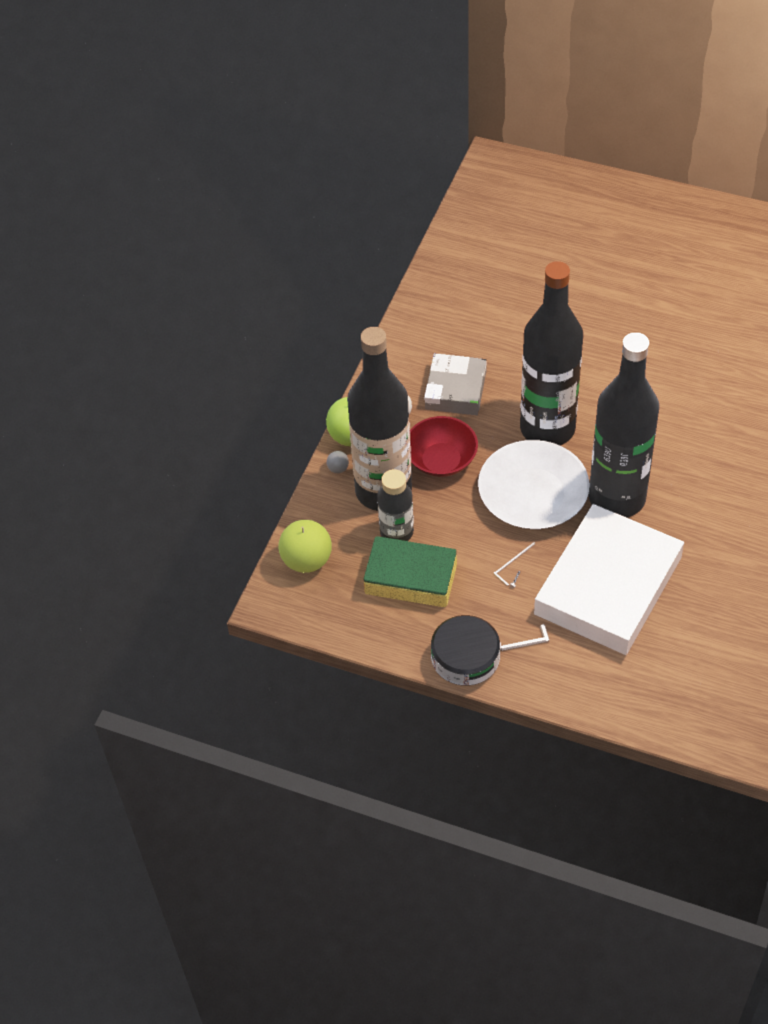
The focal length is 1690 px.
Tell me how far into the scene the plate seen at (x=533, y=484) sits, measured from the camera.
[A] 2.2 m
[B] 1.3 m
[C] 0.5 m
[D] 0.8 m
A
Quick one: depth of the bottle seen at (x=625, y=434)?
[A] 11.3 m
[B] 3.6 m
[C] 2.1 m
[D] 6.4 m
C
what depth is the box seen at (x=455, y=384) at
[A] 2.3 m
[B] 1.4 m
A
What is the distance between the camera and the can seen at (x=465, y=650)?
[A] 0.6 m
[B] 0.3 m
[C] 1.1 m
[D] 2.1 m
D
